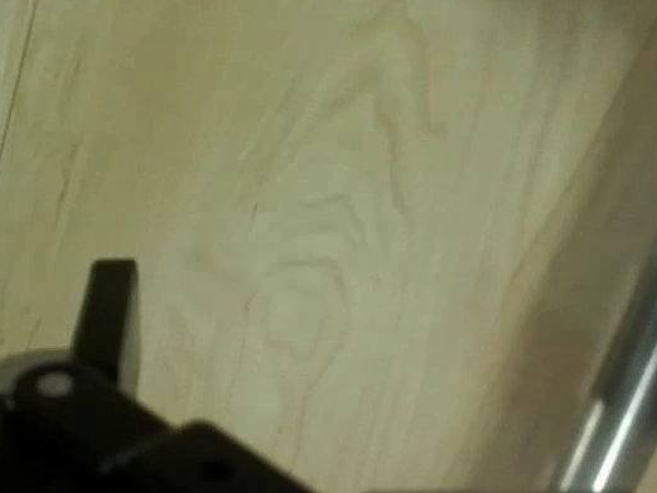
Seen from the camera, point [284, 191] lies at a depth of 0.33 m.
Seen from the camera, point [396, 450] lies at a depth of 0.31 m.
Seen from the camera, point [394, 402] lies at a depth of 0.31 m.
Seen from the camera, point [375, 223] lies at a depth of 0.31 m.
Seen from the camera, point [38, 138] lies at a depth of 0.41 m.
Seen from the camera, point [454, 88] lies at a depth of 0.29 m.
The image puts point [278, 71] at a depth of 0.33 m.
